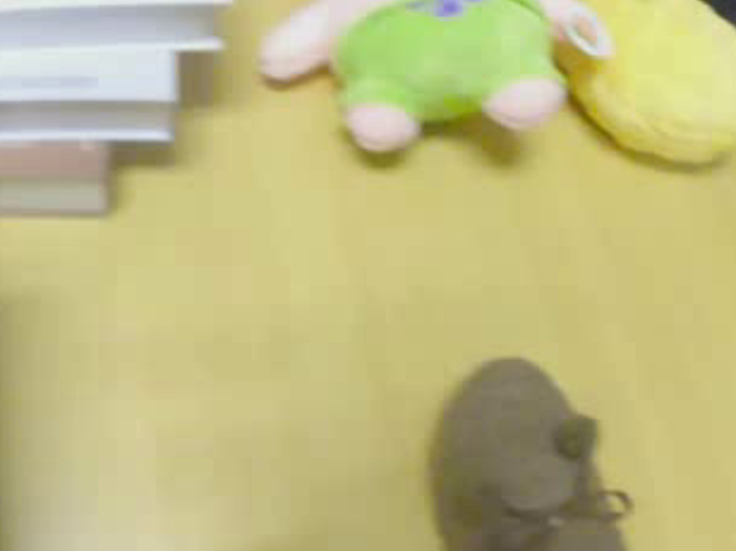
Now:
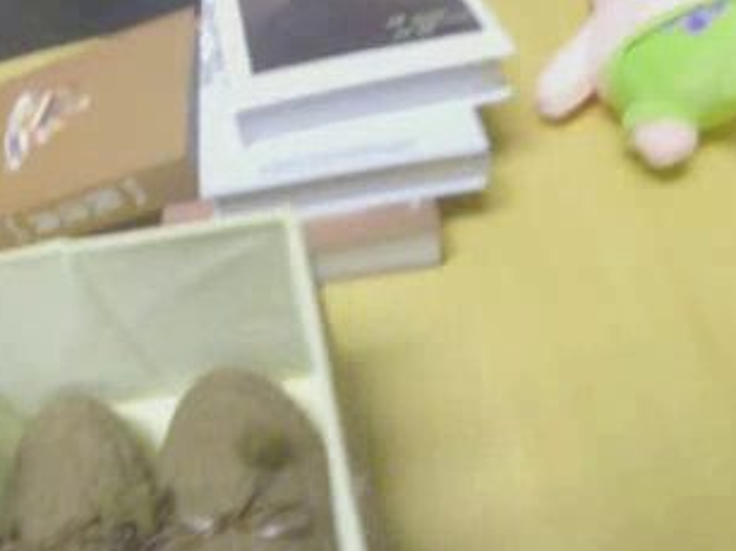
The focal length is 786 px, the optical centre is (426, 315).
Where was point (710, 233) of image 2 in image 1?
[408, 230]
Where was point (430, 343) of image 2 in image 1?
[68, 299]
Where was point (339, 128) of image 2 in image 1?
[24, 52]
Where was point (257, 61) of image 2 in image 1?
out of view
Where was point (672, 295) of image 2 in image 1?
[340, 290]
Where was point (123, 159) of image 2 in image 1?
out of view
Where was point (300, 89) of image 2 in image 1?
out of view
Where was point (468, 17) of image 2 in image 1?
out of view
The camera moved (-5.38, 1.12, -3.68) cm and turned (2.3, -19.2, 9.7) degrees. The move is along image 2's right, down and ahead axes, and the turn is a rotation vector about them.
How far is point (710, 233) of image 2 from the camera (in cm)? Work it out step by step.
Match in image 1: (408, 230)
Lens distortion: too large to triangulate
Estimated depth ~ 50.3 cm
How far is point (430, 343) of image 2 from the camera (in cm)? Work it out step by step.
Match in image 1: (68, 299)
Lens distortion: too large to triangulate
Estimated depth ~ 46.0 cm
